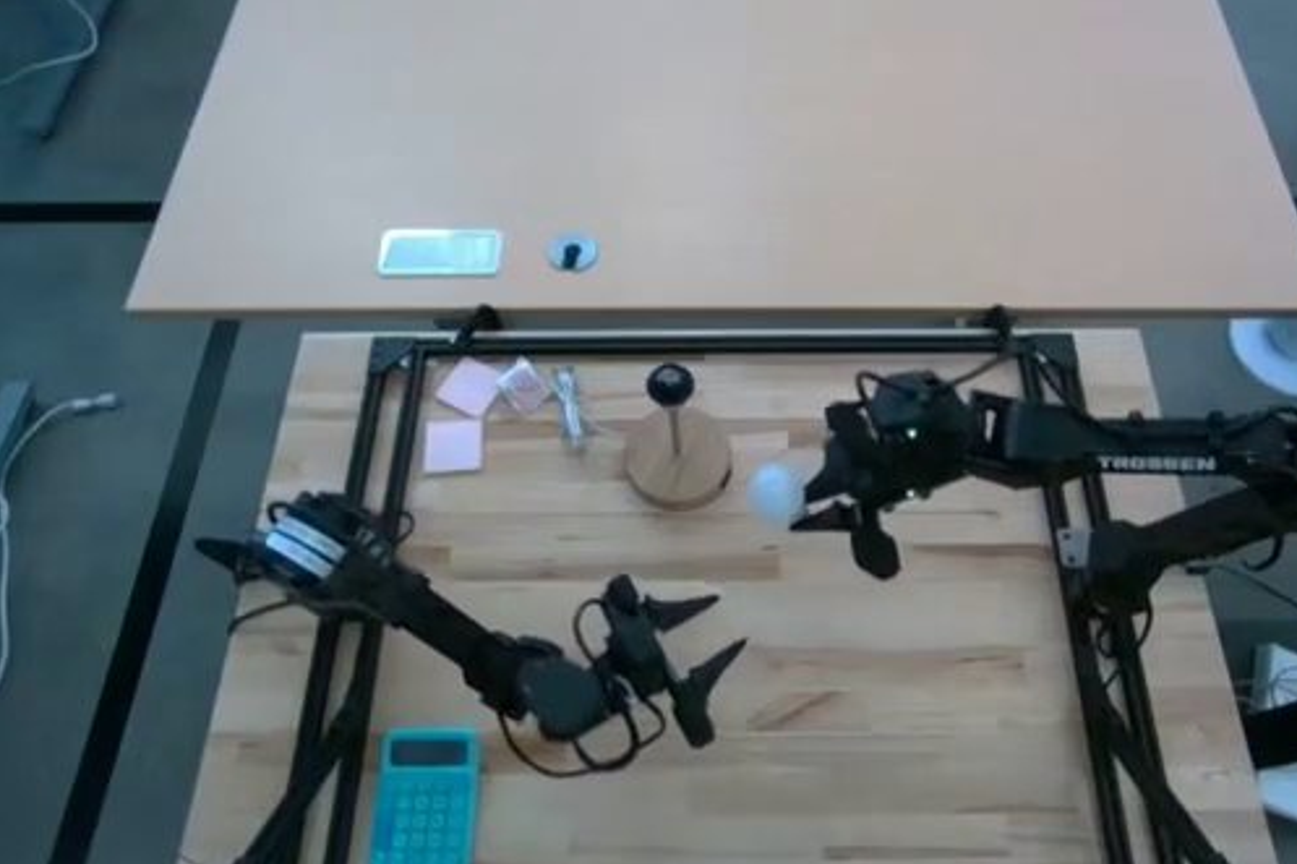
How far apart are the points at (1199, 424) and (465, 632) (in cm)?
65.9
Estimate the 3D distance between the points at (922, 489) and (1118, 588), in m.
0.28
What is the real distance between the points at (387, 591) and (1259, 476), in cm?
72.1
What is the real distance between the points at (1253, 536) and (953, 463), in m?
0.28
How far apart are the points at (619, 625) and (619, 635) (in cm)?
1.1
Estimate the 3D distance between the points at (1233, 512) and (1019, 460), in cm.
22.0
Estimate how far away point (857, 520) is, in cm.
83.6
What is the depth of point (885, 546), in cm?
80.7
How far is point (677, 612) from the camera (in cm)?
86.3
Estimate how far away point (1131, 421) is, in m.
0.72
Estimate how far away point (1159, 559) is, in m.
0.86
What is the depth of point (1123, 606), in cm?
92.5
